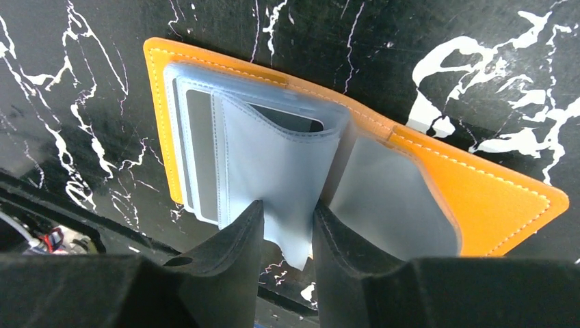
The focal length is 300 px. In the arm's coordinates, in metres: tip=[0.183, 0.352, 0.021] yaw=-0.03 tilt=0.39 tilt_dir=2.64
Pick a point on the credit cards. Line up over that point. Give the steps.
Credit cards: pixel (291, 121)
Spot straight below the gripper: (286, 205)
Error right in the picture ~ 0.005 m
Error up in the picture ~ 0.054 m
Picture right, in the arm's axes = (cos(yaw), sin(yaw)) = (cos(-0.03), sin(-0.03)) = (1.000, -0.030)
Picture up, in the arm's axes = (-sin(yaw), cos(yaw)) = (0.030, 1.000)
Move = error right * picture right + error up * picture up = 0.005 * (1.000, -0.030) + 0.054 * (0.030, 1.000) = (0.007, 0.054) m
New position = tip + move = (0.183, 0.352) + (0.007, 0.054) = (0.190, 0.406) m
Distance to move = sqrt(0.007**2 + 0.054**2) = 0.054 m
Already lined up (within 0.02 m)? 0.054 >= 0.02, so no
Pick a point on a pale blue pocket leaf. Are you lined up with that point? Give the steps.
Pale blue pocket leaf: pixel (273, 164)
Spot straight below the gripper: (286, 205)
Error right in the picture ~ -0.001 m
Error up in the picture ~ 0.036 m
Picture right, in the arm's axes = (cos(yaw), sin(yaw)) = (cos(-0.03), sin(-0.03)) = (1.000, -0.030)
Picture up, in the arm's axes = (-sin(yaw), cos(yaw)) = (0.030, 1.000)
Move = error right * picture right + error up * picture up = -0.001 * (1.000, -0.030) + 0.036 * (0.030, 1.000) = (0.000, 0.036) m
New position = tip + move = (0.183, 0.352) + (0.000, 0.036) = (0.183, 0.388) m
Distance to move = sqrt(0.000**2 + 0.036**2) = 0.036 m
Lined up (within 0.02 m)? 0.036 >= 0.02, so no
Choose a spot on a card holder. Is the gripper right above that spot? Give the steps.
Card holder: pixel (479, 205)
Spot straight below the gripper: (286, 205)
Error right in the picture ~ 0.078 m
Error up in the picture ~ 0.026 m
Picture right, in the arm's axes = (cos(yaw), sin(yaw)) = (cos(-0.03), sin(-0.03)) = (1.000, -0.030)
Picture up, in the arm's axes = (-sin(yaw), cos(yaw)) = (0.030, 1.000)
Move = error right * picture right + error up * picture up = 0.078 * (1.000, -0.030) + 0.026 * (0.030, 1.000) = (0.079, 0.024) m
New position = tip + move = (0.183, 0.352) + (0.079, 0.024) = (0.262, 0.376) m
Distance to move = sqrt(0.079**2 + 0.024**2) = 0.083 m
Lined up (within 0.02 m)? 0.083 >= 0.02, so no
